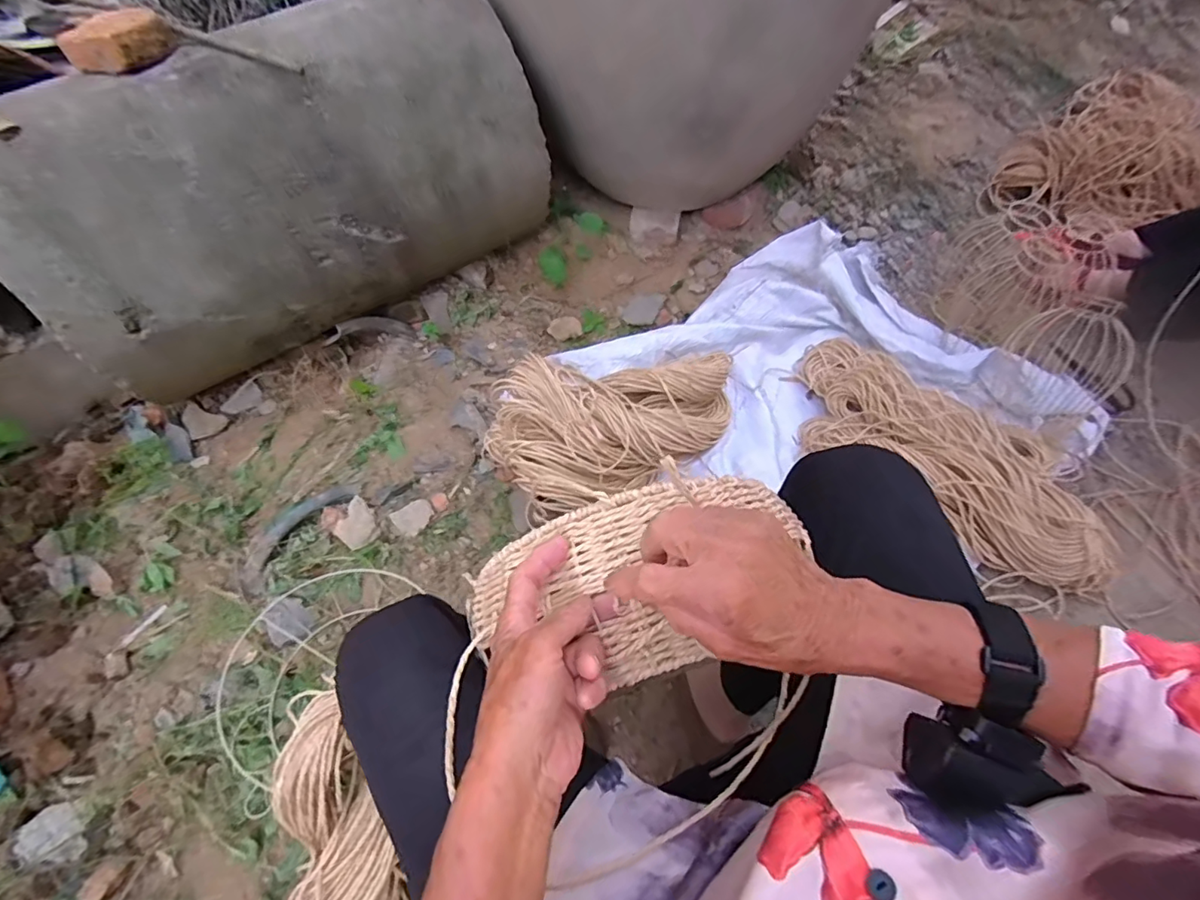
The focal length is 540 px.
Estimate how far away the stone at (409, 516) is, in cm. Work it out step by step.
Edge pixels: (394, 529), (432, 507)
Real span ≈ 7.7 cm
Apparent span = sqrt((432 - 394)^2 + (529 - 507)^2) = 44 px
Depth = focal length * real span / apparent span = 540 * 7.7 / 44 = 94.5 cm
